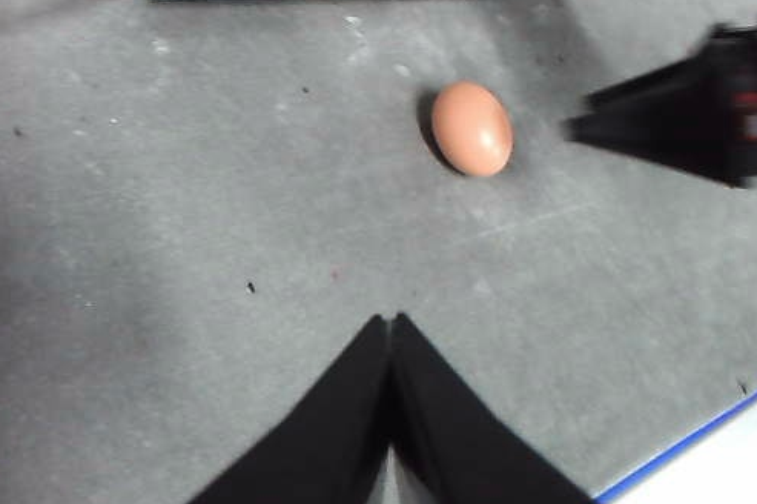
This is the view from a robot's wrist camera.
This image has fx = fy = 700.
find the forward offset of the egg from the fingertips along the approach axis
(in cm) 29 cm
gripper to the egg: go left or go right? right
